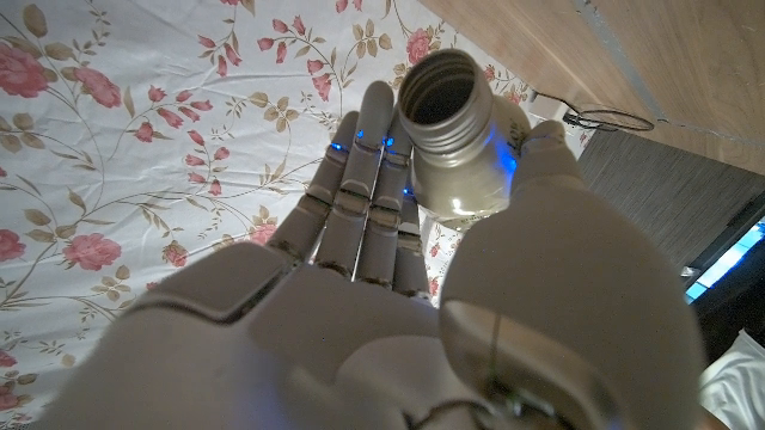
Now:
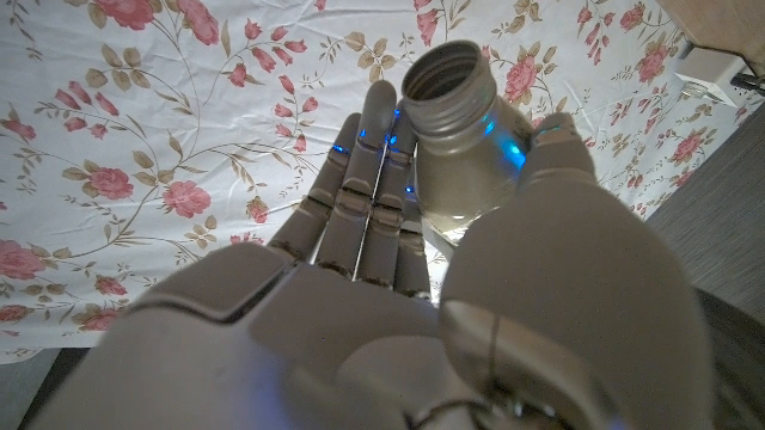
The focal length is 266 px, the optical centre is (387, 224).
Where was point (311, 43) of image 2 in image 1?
[216, 103]
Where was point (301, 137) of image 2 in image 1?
[216, 182]
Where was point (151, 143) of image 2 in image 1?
[47, 201]
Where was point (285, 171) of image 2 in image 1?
[201, 214]
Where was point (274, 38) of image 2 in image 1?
[179, 100]
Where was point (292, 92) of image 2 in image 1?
[202, 144]
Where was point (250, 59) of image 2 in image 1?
[156, 118]
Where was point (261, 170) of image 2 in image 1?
[175, 215]
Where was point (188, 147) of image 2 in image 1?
[92, 201]
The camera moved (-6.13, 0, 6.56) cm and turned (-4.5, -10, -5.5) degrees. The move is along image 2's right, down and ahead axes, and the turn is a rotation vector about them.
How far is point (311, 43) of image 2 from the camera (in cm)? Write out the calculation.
Match in image 1: (216, 103)
Lens distortion: small, but non-square pixels can throw off triangulation
Depth by eye ≈ 33.5 cm
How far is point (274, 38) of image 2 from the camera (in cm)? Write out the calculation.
Match in image 1: (179, 100)
Lens distortion: small, but non-square pixels can throw off triangulation
Depth by eye ≈ 32.2 cm
